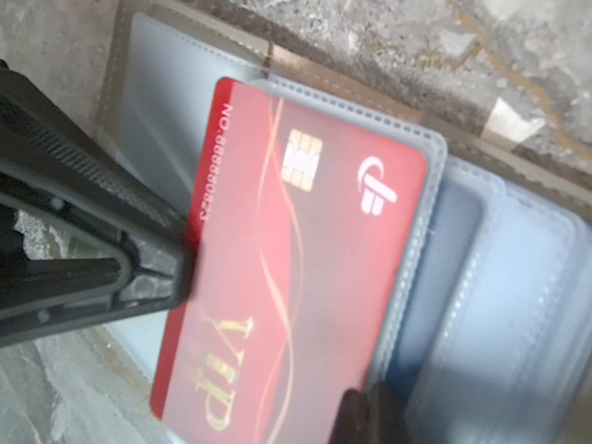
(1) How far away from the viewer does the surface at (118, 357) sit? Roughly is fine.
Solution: around 17 cm
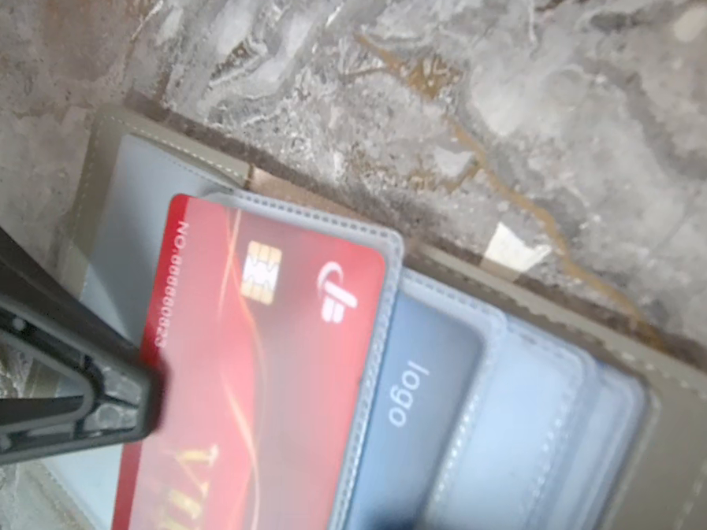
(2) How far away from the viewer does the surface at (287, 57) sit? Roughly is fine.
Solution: around 12 cm
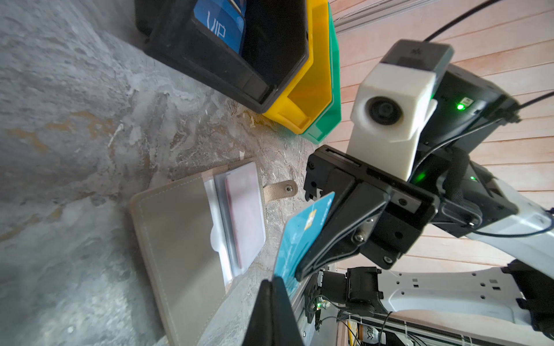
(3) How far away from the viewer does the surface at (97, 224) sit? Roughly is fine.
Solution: around 10 cm
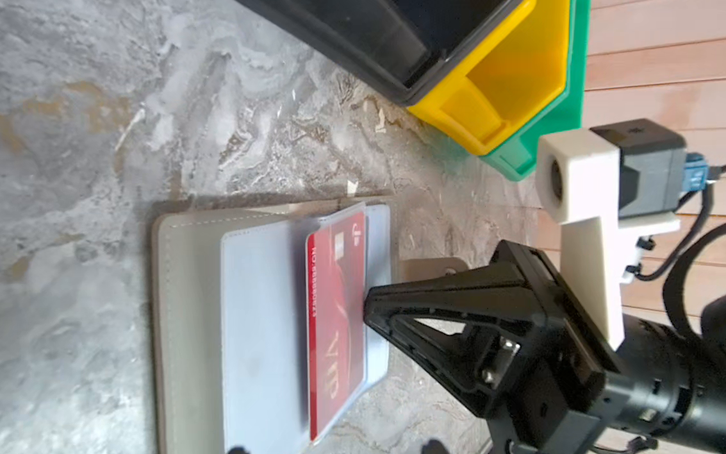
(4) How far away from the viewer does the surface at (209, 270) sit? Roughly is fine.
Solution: around 14 cm
